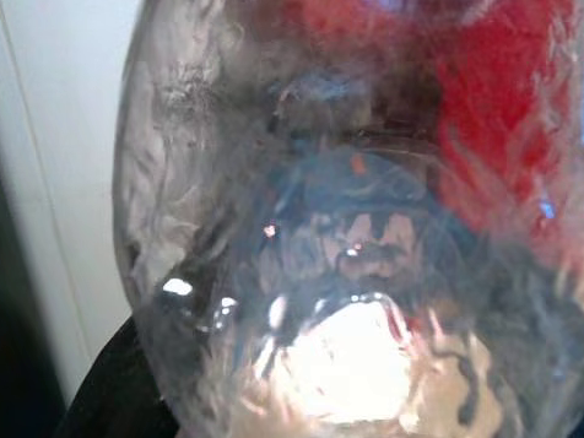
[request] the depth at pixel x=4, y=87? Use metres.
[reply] ~0.477 metres
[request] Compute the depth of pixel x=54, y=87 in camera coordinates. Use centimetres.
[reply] ~47.9 centimetres
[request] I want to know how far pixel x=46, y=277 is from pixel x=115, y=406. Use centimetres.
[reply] ~54.0 centimetres
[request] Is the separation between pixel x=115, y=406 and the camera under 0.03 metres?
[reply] No
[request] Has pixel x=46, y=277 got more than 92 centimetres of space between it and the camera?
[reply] No
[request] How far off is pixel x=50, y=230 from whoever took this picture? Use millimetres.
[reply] ~530 millimetres
